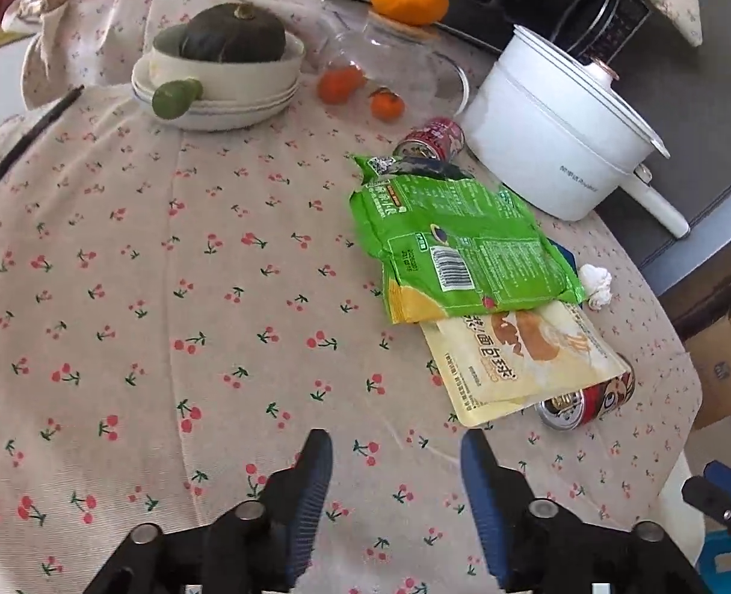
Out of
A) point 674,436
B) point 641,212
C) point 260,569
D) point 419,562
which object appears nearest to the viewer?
point 260,569

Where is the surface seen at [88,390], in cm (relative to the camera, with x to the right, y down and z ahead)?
(-14.5, 4.1, 14.7)

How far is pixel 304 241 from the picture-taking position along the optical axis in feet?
0.85

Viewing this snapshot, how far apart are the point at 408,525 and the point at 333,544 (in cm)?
4.4

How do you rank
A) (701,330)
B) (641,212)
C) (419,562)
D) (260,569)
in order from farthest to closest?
(701,330), (641,212), (419,562), (260,569)

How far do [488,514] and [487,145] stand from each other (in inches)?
16.18

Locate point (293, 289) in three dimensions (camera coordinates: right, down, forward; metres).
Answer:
(-0.045, -0.005, 0.232)

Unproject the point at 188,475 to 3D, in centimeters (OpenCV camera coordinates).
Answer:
(-8.6, 8.0, 14.5)

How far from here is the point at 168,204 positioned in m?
0.23

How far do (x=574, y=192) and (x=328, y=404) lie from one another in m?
0.37

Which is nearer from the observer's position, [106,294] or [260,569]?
[260,569]

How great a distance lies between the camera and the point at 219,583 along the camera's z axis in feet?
0.16

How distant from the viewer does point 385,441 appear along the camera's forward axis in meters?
0.19

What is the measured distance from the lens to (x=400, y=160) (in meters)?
0.29

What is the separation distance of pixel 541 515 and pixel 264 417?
0.483ft

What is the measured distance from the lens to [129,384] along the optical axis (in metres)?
0.16

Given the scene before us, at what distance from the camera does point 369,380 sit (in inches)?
8.44

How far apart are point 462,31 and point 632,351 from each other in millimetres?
483

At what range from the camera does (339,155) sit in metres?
0.34

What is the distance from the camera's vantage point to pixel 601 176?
13.53 inches

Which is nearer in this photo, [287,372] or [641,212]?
[287,372]

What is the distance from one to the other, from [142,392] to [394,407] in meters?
0.14

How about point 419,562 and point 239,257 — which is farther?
point 239,257
